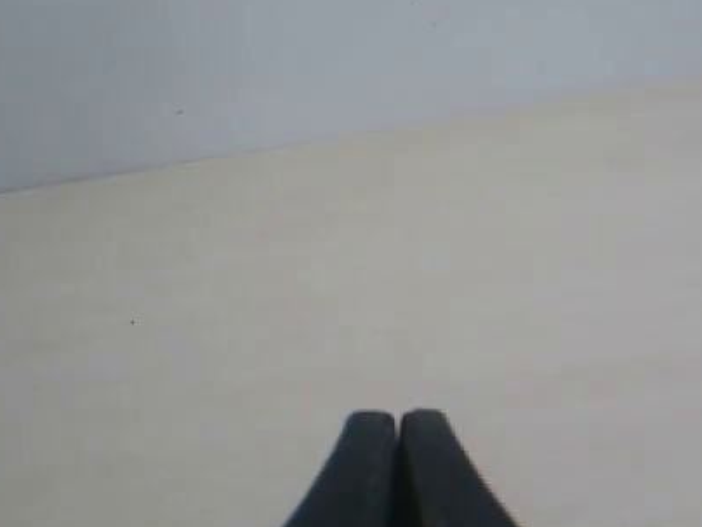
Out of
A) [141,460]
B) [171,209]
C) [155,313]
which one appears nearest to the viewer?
[141,460]

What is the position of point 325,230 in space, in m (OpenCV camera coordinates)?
(-0.016, -0.022, 0.559)

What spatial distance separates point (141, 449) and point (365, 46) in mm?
346

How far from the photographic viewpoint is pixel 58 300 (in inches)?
21.20

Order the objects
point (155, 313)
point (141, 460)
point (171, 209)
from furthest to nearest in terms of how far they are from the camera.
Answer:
point (171, 209)
point (155, 313)
point (141, 460)

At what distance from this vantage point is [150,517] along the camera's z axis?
0.374 m

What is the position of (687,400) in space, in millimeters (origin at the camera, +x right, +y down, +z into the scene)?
(150, 61, 378)

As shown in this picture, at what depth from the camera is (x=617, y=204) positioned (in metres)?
0.528

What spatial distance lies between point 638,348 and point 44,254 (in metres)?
0.392

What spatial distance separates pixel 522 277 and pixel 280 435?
0.166 meters

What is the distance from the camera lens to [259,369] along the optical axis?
1.465ft

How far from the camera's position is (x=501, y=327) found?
0.442 metres

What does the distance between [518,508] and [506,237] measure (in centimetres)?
20.7

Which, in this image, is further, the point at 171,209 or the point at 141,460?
the point at 171,209

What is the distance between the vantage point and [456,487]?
0.094 meters

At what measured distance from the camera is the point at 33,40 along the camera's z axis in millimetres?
605

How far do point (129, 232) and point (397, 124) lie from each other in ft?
0.719

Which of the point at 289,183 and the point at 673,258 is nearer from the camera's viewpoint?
the point at 673,258

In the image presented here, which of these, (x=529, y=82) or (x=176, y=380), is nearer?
(x=176, y=380)

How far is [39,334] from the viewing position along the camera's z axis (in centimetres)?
50.8

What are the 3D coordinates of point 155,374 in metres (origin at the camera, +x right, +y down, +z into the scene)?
(-0.102, 0.058, 0.458)

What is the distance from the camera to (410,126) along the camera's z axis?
669 millimetres

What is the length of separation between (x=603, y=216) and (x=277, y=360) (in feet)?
0.721
